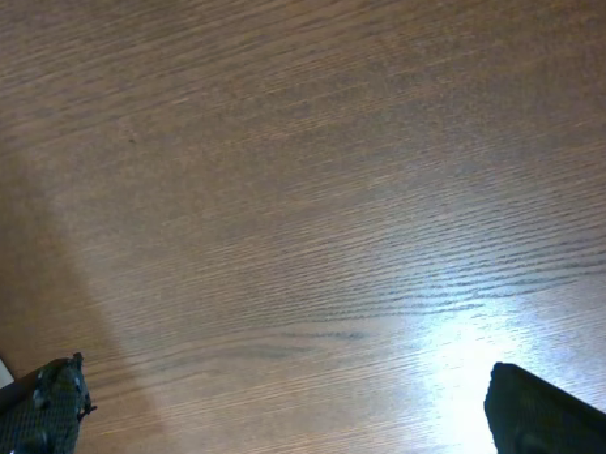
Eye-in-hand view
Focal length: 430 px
Operator: Looking at this photo, what's the depth of point [149, 197]? Report lengths in m.
Robot: 0.243 m
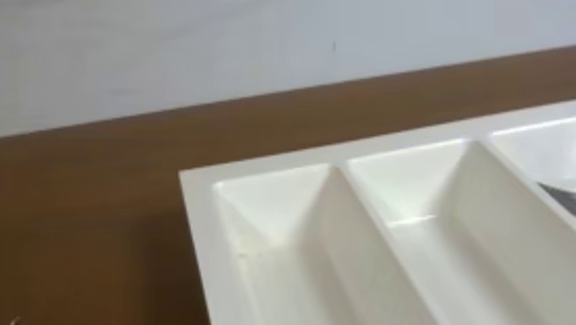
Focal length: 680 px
Operator: Looking at this photo, what's the depth of point [523, 266]? Report lengths in m.
Robot: 0.380 m
